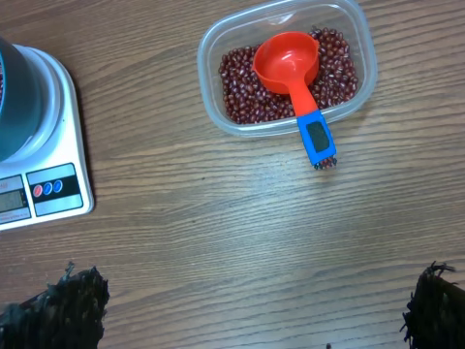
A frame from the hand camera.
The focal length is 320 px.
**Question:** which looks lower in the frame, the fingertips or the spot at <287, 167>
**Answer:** The fingertips

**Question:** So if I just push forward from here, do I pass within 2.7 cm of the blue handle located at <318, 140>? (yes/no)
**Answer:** No

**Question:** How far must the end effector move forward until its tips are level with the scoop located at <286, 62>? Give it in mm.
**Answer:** About 278 mm

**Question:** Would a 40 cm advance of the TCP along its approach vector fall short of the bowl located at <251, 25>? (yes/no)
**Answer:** No

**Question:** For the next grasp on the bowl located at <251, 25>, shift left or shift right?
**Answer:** Left

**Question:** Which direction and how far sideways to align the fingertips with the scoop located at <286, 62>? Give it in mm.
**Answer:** Right: 23 mm

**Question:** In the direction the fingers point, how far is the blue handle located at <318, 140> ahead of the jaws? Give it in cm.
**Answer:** About 17.5 cm

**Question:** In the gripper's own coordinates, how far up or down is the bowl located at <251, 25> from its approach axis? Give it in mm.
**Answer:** Up: 75 mm

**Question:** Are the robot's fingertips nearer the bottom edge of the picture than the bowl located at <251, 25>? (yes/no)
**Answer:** Yes

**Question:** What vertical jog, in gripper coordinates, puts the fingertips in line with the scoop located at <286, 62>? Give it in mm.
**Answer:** Up: 40 mm

